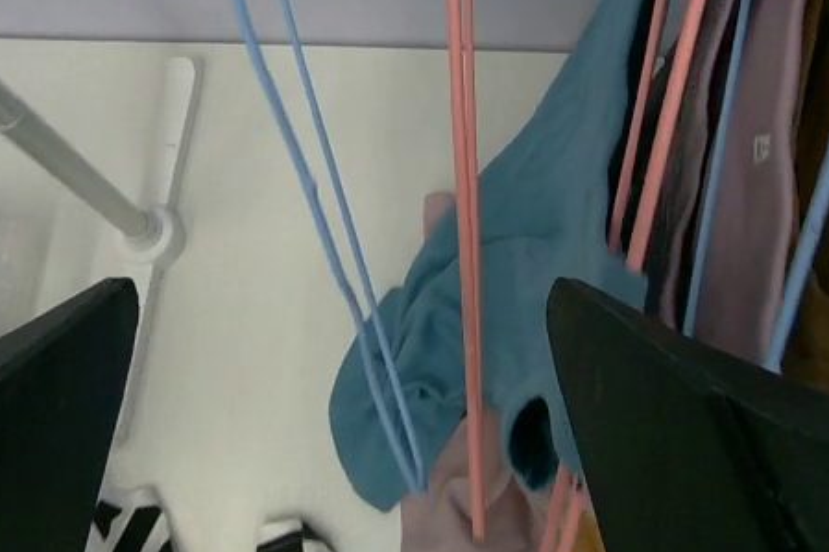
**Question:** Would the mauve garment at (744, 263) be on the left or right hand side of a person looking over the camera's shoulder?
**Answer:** Right

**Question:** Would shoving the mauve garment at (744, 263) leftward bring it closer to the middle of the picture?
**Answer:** Yes

